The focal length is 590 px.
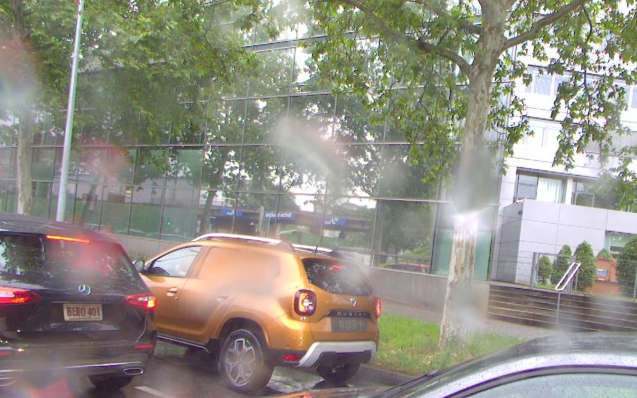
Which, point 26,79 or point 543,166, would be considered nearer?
point 26,79

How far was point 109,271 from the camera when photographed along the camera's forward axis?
17.5ft

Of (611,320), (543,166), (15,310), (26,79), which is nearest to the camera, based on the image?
(15,310)

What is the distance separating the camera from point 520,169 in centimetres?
4232

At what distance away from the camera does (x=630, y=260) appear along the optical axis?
2130 centimetres

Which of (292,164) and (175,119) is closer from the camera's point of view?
(175,119)

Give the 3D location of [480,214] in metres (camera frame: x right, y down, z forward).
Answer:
(2.68, 0.21, 9.59)

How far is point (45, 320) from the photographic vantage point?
502 centimetres

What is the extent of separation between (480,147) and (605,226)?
3021 cm

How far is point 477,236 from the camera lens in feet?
31.6

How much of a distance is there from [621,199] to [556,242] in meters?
26.3

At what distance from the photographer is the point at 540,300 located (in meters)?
18.4

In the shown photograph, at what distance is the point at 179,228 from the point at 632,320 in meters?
20.7

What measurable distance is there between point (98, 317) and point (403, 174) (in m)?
25.6

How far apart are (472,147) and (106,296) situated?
247 inches

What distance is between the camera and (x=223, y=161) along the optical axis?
4344 cm

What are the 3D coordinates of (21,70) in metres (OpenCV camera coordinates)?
(-7.72, -3.17, 17.98)

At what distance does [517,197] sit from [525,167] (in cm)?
238

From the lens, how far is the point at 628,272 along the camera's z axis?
21.2 m

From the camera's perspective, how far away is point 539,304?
18021mm

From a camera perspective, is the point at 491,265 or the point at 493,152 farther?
the point at 491,265

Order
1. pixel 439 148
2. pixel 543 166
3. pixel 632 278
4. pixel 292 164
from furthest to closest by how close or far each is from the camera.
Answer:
pixel 543 166 → pixel 292 164 → pixel 632 278 → pixel 439 148

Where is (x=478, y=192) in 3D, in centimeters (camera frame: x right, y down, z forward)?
(267, -12, 967)
